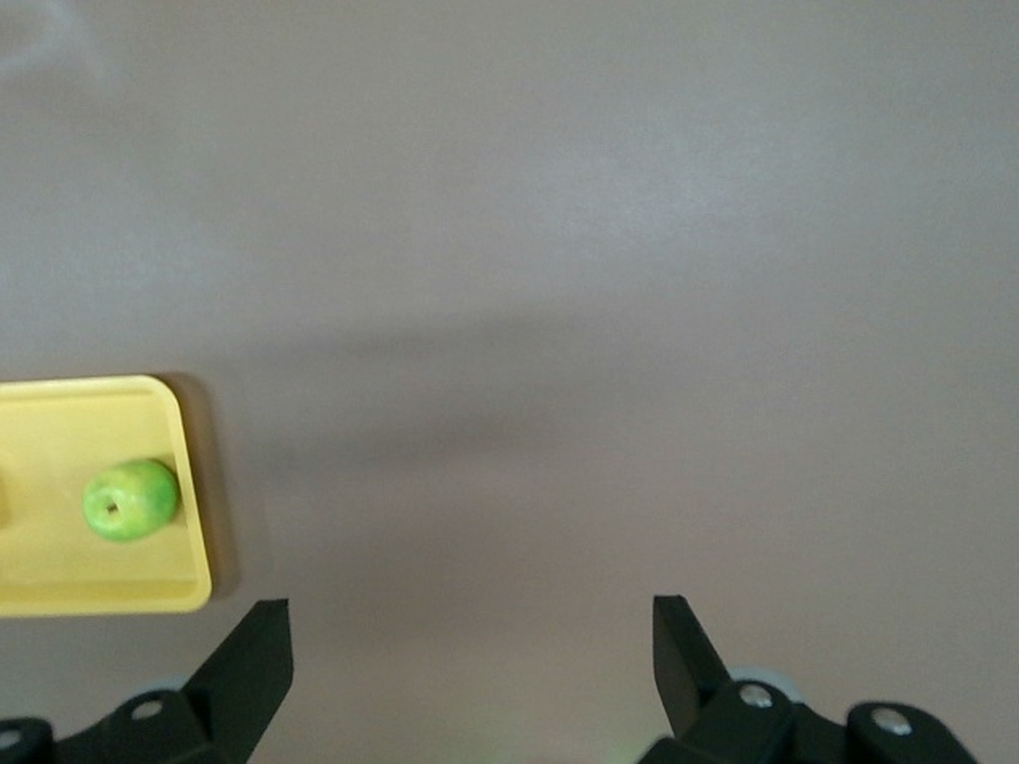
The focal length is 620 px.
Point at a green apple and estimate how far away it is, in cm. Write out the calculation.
Pixel: (132, 497)
Edge pixels: (119, 464), (142, 535)
Size in the image = √((142 − 119)² + (535 − 464)²) = 75 px
Real size ≈ 7.6 cm
Depth = focal length × real size ÷ size in the image = 620 × 7.6 ÷ 75 = 62.8 cm
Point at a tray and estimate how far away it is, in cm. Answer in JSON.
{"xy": [66, 428], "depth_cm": 66.8}
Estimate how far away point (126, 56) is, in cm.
57.9
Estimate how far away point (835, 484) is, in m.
0.61
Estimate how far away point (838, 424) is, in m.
0.60
